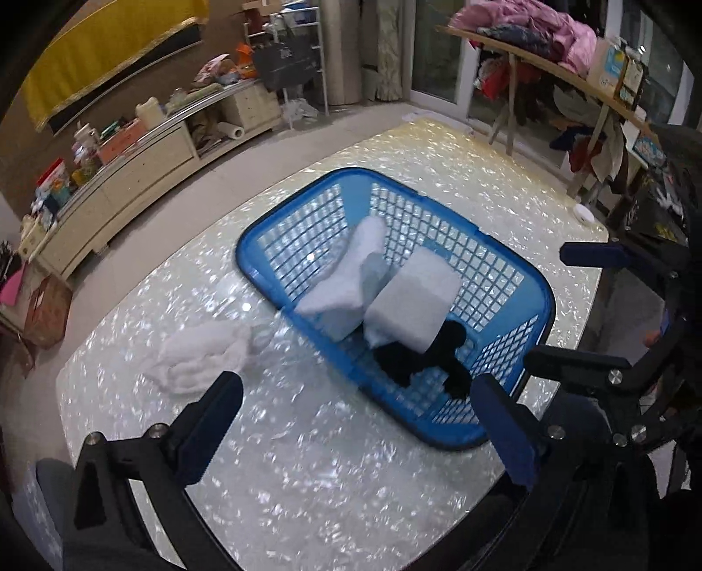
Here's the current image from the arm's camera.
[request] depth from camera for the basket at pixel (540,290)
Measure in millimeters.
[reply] 199
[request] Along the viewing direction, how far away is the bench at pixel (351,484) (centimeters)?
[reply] 23.3
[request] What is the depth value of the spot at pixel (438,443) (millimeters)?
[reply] 141
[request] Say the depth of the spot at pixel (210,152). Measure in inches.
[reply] 51.4
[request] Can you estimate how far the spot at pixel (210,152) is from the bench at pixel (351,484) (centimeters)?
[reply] 169.3
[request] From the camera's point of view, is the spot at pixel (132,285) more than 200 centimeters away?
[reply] no
